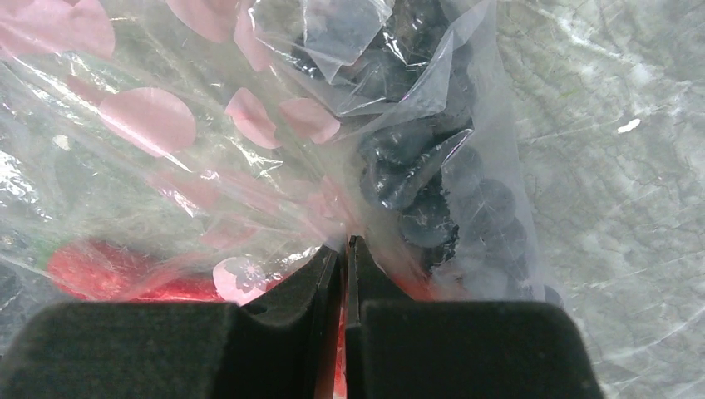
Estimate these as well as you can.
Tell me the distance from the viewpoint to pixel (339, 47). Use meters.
Approximately 0.146 m.
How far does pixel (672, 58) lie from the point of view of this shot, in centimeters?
The depth is 13.4 cm.
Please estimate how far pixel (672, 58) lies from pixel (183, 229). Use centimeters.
Roughly 23.1 cm in a straight line.
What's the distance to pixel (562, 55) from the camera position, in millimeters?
I'd estimate 138 mm.
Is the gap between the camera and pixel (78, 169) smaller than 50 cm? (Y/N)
Y
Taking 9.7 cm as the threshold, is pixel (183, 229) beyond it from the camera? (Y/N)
Y
